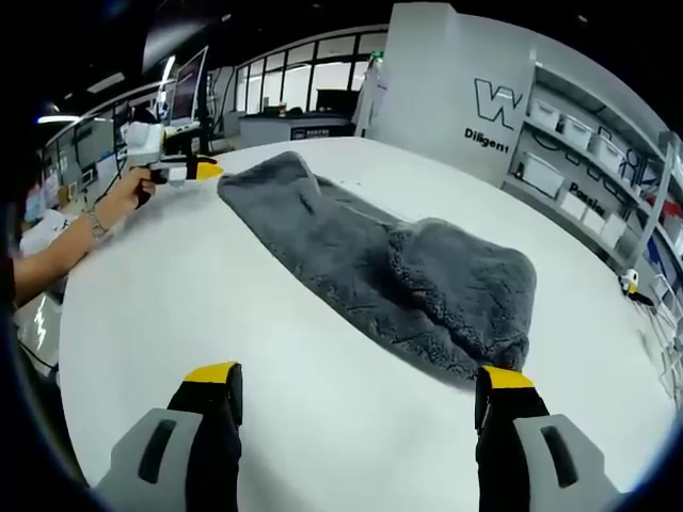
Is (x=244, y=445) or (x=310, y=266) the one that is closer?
(x=244, y=445)

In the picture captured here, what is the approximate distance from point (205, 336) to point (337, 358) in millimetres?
114

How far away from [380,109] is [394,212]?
2.582 m

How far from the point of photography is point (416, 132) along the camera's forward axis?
2.209m

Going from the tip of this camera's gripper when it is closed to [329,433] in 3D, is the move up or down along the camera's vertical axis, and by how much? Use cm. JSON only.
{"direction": "down", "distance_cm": 5.4}

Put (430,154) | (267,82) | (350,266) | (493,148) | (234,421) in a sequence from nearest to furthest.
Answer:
(234,421) < (350,266) < (493,148) < (430,154) < (267,82)

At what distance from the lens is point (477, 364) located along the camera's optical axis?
14.8 centimetres

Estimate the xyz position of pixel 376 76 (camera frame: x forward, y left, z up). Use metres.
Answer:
(1.851, -0.246, 2.136)

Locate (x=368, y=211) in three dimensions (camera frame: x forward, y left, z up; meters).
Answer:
(0.341, -0.022, 0.085)

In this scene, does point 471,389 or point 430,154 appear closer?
point 471,389

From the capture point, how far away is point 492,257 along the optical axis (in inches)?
9.03

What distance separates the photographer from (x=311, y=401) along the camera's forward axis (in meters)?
0.134

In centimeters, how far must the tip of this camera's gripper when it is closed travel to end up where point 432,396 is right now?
6.8

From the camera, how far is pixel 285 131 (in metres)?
1.896

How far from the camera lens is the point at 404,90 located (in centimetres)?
197.3

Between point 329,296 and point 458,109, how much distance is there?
263.8 centimetres

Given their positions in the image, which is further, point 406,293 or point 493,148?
point 493,148

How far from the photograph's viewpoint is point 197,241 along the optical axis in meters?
0.245

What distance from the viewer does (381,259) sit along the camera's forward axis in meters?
0.235

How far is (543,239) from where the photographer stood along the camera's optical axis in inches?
16.94

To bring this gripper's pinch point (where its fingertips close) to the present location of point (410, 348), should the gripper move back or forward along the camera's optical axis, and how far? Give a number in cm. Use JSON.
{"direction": "forward", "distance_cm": 3.5}

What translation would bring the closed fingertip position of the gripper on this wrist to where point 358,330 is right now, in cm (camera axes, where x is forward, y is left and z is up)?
(5.9, 0.8, 0.1)

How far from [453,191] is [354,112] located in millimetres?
2241

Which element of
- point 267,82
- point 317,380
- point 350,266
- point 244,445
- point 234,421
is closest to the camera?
point 234,421

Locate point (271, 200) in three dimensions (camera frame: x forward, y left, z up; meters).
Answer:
(0.322, 0.128, 0.103)

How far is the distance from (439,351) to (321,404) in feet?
0.309

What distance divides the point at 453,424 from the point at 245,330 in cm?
18.1
